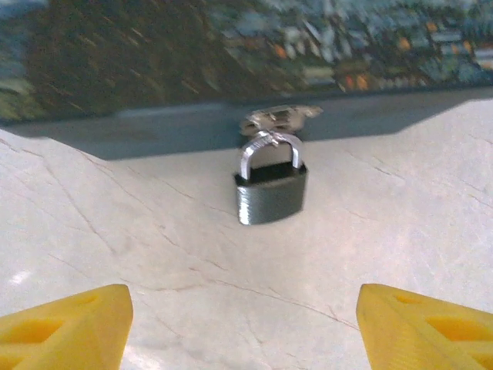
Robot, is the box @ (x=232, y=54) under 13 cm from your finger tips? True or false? true
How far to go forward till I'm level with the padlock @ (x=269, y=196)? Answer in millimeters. 47
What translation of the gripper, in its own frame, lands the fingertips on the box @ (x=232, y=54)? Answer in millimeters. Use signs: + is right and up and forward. -3, 69, 19
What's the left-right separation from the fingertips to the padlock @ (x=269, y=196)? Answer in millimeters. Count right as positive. 11
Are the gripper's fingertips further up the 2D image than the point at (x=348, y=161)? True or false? false
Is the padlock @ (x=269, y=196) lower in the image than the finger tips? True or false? false
